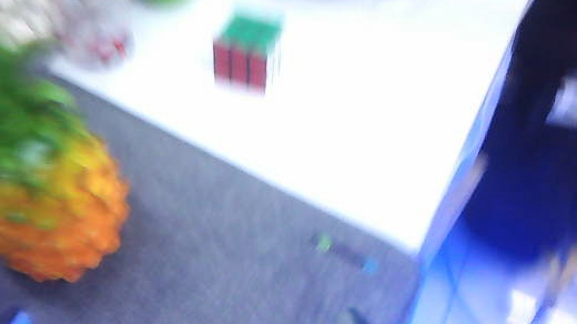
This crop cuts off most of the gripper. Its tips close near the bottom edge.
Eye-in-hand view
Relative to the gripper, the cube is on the right.
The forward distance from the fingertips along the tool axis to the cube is 376 millimetres.
